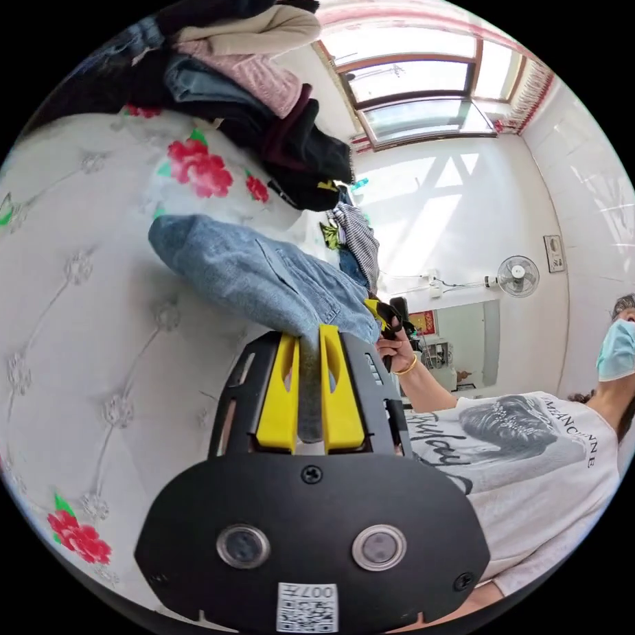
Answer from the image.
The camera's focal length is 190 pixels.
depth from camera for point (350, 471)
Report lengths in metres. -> Approximately 0.045 metres.
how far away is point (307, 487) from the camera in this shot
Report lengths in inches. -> The depth is 1.6 inches.
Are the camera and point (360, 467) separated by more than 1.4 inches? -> yes
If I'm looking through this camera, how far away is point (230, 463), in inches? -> The camera is 1.8 inches from point (230, 463).
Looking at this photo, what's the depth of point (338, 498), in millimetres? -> Its depth is about 38 millimetres.
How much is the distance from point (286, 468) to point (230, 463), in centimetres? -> Around 1.8 centimetres, point to point.
